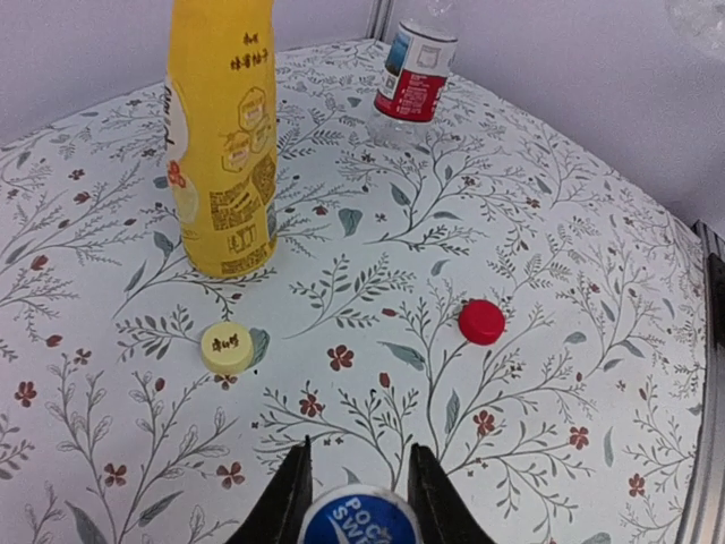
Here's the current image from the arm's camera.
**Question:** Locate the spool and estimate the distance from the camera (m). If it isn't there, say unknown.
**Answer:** unknown

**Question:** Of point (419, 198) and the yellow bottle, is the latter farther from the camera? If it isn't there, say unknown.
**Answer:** No

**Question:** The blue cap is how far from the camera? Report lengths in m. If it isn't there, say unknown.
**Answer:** Roughly 0.075m

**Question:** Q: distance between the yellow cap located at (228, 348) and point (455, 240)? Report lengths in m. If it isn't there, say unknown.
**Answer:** Roughly 0.201m

